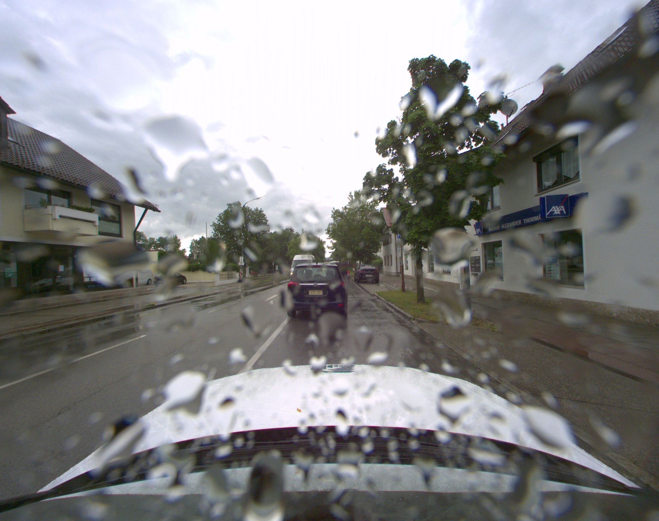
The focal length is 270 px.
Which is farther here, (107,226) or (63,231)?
(107,226)

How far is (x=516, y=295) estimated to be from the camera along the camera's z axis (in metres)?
9.91

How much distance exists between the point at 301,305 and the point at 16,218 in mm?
14715

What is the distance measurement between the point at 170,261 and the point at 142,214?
15.8 metres

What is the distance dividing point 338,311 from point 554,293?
6.65 metres

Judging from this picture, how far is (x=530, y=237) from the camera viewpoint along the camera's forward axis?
9088 millimetres

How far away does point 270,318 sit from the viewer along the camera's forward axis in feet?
25.2

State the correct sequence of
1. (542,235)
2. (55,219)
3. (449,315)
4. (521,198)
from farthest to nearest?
(55,219)
(521,198)
(542,235)
(449,315)

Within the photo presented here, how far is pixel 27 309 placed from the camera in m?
11.1

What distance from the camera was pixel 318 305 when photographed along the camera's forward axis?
7220 mm

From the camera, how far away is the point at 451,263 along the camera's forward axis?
1584 cm

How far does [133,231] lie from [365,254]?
79.6 feet

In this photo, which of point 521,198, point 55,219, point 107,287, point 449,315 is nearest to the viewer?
point 449,315

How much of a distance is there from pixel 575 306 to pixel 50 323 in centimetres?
1576

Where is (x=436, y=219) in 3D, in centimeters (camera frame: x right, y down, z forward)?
(335, -127, 841)

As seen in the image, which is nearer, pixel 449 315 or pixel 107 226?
pixel 449 315

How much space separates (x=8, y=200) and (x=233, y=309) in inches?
466

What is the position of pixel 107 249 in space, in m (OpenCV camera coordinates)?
(-14.02, -0.64, 16.80)

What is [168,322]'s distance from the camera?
25.6 feet

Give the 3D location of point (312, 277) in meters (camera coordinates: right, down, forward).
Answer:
(-0.46, 0.46, 7.28)

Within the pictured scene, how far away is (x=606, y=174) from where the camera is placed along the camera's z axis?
646 centimetres

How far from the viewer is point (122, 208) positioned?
1817 centimetres

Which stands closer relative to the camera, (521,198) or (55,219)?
(521,198)
